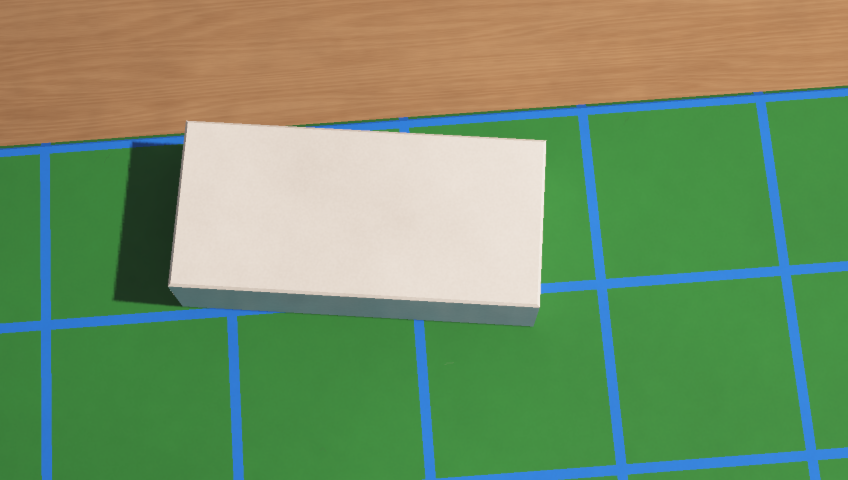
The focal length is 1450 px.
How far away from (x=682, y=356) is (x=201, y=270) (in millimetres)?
147

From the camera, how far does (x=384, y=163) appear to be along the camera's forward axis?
42.8 cm

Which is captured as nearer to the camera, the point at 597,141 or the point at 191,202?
the point at 191,202

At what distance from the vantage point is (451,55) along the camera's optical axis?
1.37 m

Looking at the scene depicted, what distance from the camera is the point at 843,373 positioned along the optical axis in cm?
44.0

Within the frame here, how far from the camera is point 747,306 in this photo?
0.45m

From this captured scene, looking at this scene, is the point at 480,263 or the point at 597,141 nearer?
the point at 480,263

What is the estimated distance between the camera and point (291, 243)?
422 mm

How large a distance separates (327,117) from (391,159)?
934 millimetres

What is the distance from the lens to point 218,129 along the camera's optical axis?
16.99 inches

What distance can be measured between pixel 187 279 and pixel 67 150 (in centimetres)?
7.2

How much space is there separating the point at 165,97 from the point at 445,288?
38.82 inches

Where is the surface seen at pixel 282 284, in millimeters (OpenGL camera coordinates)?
(-41, -13, -419)

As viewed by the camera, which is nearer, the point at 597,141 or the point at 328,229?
the point at 328,229

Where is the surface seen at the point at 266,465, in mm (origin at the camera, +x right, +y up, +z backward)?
(-47, -67, -433)

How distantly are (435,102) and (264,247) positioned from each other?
947 millimetres

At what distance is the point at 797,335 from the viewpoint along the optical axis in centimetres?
44.3

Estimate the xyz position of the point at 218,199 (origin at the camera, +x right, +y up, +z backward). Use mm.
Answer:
(-60, 12, -426)

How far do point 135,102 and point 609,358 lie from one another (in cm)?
98.9

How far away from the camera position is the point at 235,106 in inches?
53.47

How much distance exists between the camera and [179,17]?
54.42 inches
